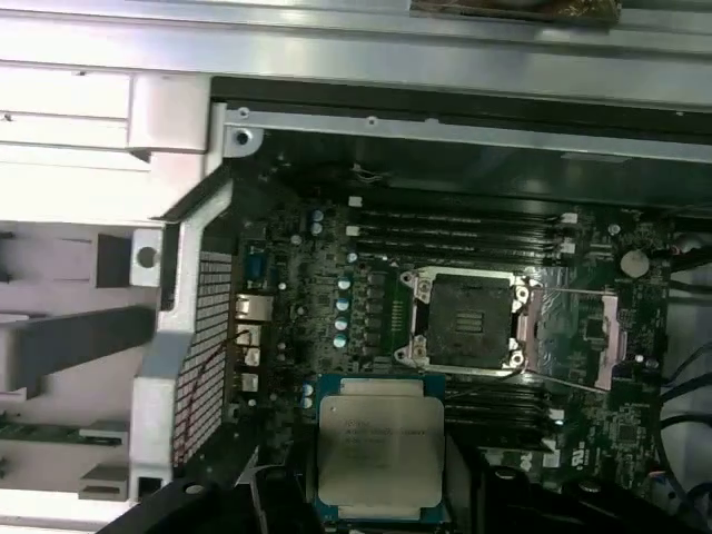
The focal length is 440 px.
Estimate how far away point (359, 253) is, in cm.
32.0
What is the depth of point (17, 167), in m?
0.343
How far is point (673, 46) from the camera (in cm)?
33.3
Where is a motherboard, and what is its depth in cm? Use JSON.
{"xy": [532, 310], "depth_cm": 31.0}
